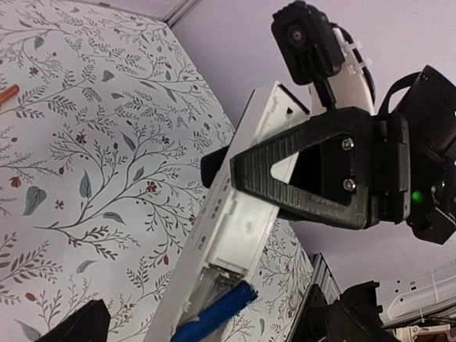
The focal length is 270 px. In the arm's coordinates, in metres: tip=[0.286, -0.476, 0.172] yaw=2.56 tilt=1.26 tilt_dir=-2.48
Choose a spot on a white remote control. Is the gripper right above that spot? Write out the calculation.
White remote control: pixel (239, 210)
Spot straight below the gripper: (199, 323)
Gap right in the picture ≈ -0.003 m
Gap up in the picture ≈ 0.042 m
Picture right, in the arm's axes = (cos(yaw), sin(yaw)) = (cos(2.56), sin(2.56)) = (-0.836, 0.549)
Picture up, in the arm's axes = (-sin(yaw), cos(yaw)) = (-0.549, -0.836)
Move = gap right × picture right + gap up × picture up = -0.003 × (-0.836, 0.549) + 0.042 × (-0.549, -0.836) = (-0.021, -0.037) m
Goal = tip + move = (0.286, -0.476) + (-0.021, -0.037) = (0.265, -0.513) m
Length of the move = √((-0.021)² + (-0.037)²) = 0.043 m
Lined up (within 0.02 m)? 0.043 ≥ 0.02, so no
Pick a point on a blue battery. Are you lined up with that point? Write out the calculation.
Blue battery: pixel (213, 315)
Spot straight below the gripper: (199, 323)
Gap right in the picture ≈ 0.005 m
Gap up in the picture ≈ 0.003 m
Picture right, in the arm's axes = (cos(yaw), sin(yaw)) = (cos(2.56), sin(2.56)) = (-0.836, 0.549)
Picture up, in the arm's axes = (-sin(yaw), cos(yaw)) = (-0.549, -0.836)
Move = gap right × picture right + gap up × picture up = 0.005 × (-0.836, 0.549) + 0.003 × (-0.549, -0.836) = (-0.006, 0.000) m
Goal = tip + move = (0.286, -0.476) + (-0.006, 0.000) = (0.280, -0.476) m
Length of the move = √((-0.006)² + 0.000²) = 0.006 m
Lined up (within 0.02 m)? 0.006 < 0.02, so yes
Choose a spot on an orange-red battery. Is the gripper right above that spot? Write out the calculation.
Orange-red battery: pixel (4, 96)
Spot straight below the gripper: (199, 323)
Gap right in the picture ≈ -0.159 m
Gap up in the picture ≈ 0.183 m
Picture right, in the arm's axes = (cos(yaw), sin(yaw)) = (cos(2.56), sin(2.56)) = (-0.836, 0.549)
Picture up, in the arm's axes = (-sin(yaw), cos(yaw)) = (-0.549, -0.836)
Move = gap right × picture right + gap up × picture up = -0.159 × (-0.836, 0.549) + 0.183 × (-0.549, -0.836) = (0.032, -0.240) m
Goal = tip + move = (0.286, -0.476) + (0.032, -0.240) = (0.318, -0.716) m
Length of the move = √(0.032² + (-0.240)²) = 0.242 m
Lined up (within 0.02 m)? 0.242 ≥ 0.02, so no
